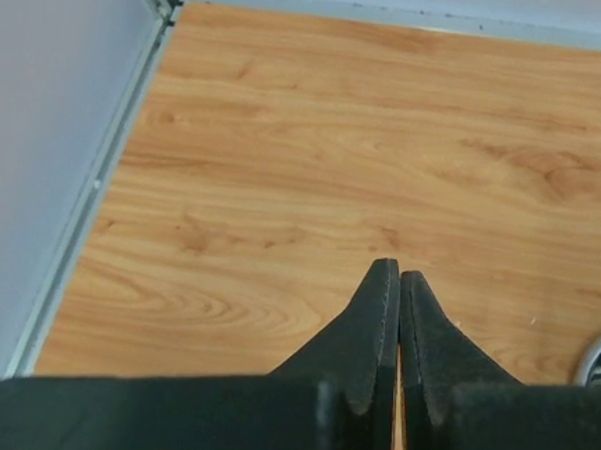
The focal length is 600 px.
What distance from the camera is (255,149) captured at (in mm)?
612

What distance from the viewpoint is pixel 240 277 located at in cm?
56.4

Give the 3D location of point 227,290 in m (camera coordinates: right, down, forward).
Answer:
(-0.063, 0.059, 0.563)

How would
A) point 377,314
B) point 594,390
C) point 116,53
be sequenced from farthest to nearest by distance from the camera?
point 116,53 → point 377,314 → point 594,390

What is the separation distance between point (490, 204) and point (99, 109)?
427mm

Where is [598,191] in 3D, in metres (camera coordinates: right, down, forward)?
(0.275, -0.031, 0.521)

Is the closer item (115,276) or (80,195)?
(115,276)

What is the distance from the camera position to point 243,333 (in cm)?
54.5

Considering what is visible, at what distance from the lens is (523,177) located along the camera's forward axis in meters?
0.542

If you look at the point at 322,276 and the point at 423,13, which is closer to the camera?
the point at 322,276

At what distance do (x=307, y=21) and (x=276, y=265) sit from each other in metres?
0.280

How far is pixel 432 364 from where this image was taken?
85 mm

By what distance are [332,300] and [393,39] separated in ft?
0.945

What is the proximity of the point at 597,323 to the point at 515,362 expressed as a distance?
0.079 m

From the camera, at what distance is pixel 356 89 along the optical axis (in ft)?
2.018

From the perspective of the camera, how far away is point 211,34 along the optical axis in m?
0.680

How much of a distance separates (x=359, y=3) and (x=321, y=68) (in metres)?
0.100

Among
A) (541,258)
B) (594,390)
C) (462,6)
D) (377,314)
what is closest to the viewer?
(594,390)

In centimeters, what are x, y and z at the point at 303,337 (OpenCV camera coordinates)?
(0.4, 9.8, 53.2)

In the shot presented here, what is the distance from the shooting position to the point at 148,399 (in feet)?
0.116

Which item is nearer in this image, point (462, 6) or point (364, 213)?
point (364, 213)

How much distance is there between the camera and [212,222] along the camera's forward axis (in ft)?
1.941

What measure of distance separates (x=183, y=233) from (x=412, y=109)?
252 mm
